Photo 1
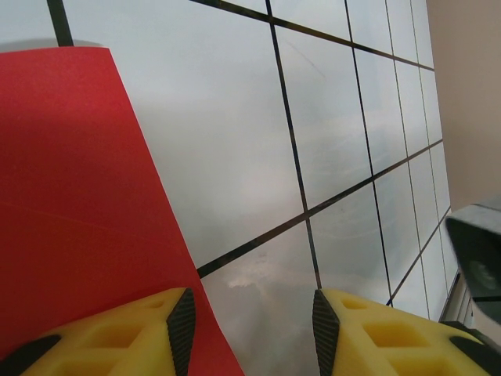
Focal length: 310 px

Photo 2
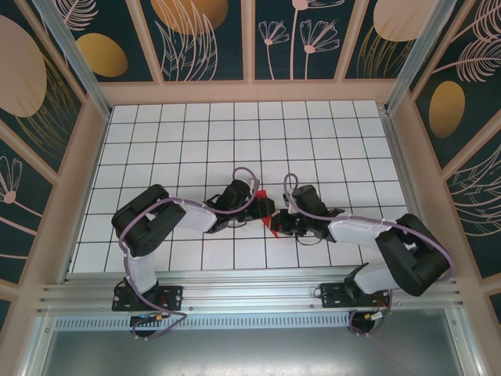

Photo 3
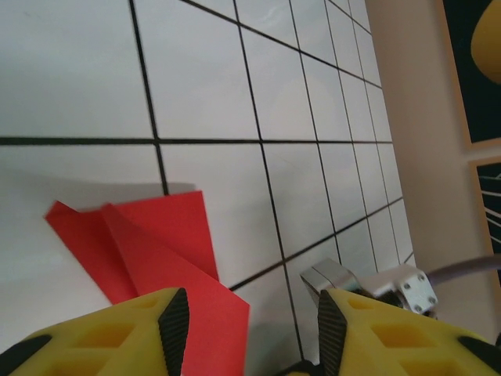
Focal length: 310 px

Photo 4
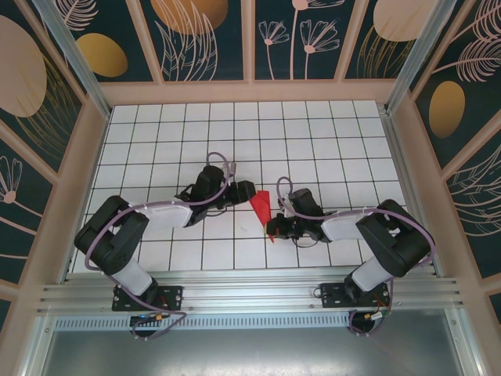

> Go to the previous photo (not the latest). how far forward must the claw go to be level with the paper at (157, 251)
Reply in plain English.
Roughly 6.1 cm.
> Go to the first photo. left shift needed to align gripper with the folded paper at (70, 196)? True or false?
True
